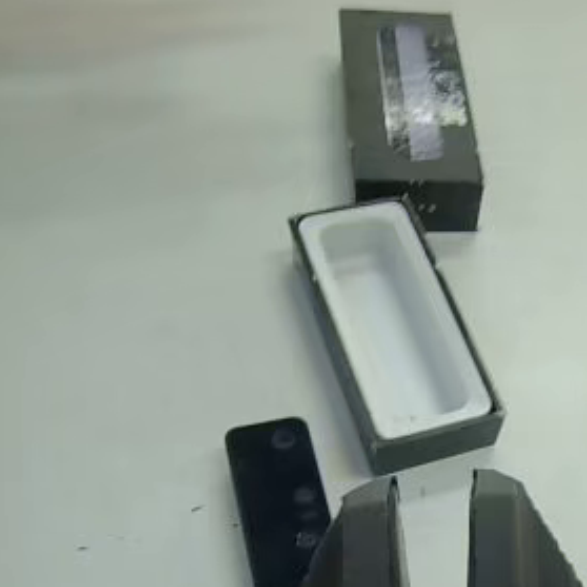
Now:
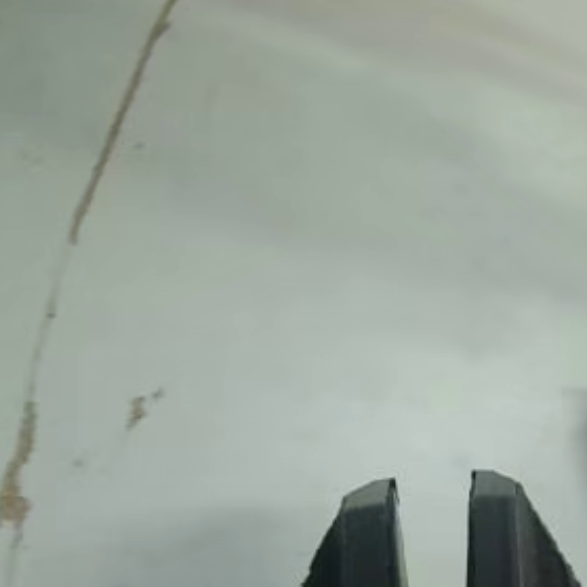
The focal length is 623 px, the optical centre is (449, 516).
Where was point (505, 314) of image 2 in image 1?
[202, 217]
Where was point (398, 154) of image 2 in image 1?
[104, 135]
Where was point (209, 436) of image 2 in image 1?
out of view
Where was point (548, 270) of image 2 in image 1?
[241, 174]
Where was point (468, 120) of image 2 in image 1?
[163, 89]
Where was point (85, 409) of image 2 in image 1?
out of view
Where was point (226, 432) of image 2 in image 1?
out of view
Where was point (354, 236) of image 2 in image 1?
[71, 203]
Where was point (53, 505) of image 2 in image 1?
out of view
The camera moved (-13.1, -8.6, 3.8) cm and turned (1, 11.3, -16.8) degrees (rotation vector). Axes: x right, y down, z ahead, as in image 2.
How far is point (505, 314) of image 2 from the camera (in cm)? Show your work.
Same point in image 1: (202, 217)
Lens distortion: small
Without the rotation = (202, 217) rotated by (-1, -11.3, 16.8) degrees = (160, 123)
Parallax in x = 160 - 505 = -345 px
Pixels from centre = 160 - 449 = -289 px
Depth = (focal length × move right - pixels from centre × move ahead) / parallax = (623 × (-13.1) - (-289) × 3.8) / (-345) = (-8161.3 - (-1098.2)) / (-345) = -7063.1 / (-345) = 20.5 cm
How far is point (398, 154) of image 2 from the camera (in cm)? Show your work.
Same point in image 1: (104, 135)
Lens distortion: small
Without the rotation = (104, 135) rotated by (-1, -11.3, 16.8) degrees = (76, -6)
Parallax in x = 76 - 398 = -322 px
Pixels from centre = 76 - 449 = -373 px
Depth = (focal length × move right - pixels from centre × move ahead) / parallax = (623 × (-13.1) - (-373) × 3.8) / (-322) = (-8161.3 - (-1417.4)) / (-322) = -6743.9 / (-322) = 20.9 cm
